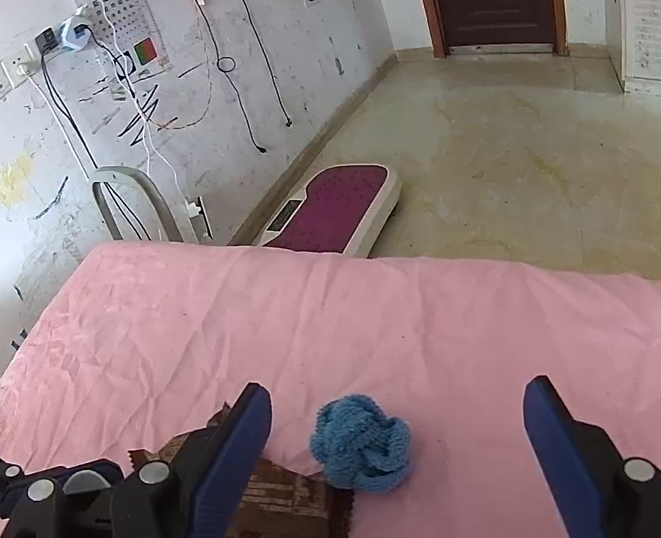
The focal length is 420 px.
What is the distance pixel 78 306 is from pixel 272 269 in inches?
7.12

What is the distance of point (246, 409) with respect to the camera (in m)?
0.103

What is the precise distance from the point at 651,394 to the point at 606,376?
0.020 meters

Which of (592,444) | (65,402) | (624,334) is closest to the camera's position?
(592,444)

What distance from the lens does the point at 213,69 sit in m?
1.336

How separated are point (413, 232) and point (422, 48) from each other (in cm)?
184.0

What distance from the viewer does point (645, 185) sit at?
3.788 ft

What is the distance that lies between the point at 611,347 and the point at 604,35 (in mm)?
2761

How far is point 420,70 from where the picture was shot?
241.5 centimetres

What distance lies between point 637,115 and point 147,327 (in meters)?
2.065

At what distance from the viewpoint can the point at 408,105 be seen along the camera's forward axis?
6.816 ft

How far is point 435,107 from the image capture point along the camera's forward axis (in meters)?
1.981

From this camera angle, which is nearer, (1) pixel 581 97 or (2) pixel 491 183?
(2) pixel 491 183

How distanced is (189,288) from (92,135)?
1.014 m

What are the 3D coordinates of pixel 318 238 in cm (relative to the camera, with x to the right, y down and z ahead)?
(-3.9, -9.4, 129.3)

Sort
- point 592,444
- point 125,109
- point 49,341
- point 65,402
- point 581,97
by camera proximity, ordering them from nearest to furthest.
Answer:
point 592,444
point 65,402
point 49,341
point 125,109
point 581,97

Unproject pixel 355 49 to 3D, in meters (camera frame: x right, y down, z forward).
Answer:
(0.109, -1.253, 2.183)

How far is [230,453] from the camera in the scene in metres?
0.088

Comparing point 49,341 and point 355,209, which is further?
point 355,209

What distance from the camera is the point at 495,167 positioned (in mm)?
1487

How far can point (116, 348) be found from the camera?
9.49 inches

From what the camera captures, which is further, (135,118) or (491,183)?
(491,183)

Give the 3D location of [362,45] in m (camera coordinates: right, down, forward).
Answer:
(0.151, -1.324, 2.242)
